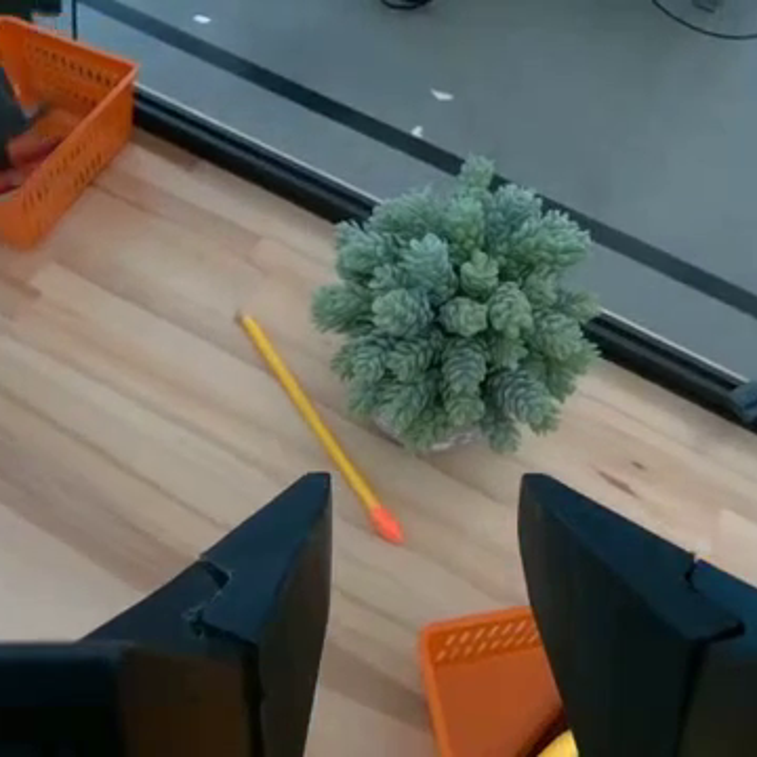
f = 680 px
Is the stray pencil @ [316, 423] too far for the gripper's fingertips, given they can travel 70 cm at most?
nope
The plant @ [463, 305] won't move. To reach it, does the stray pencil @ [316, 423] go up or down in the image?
up
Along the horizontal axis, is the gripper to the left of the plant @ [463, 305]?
yep
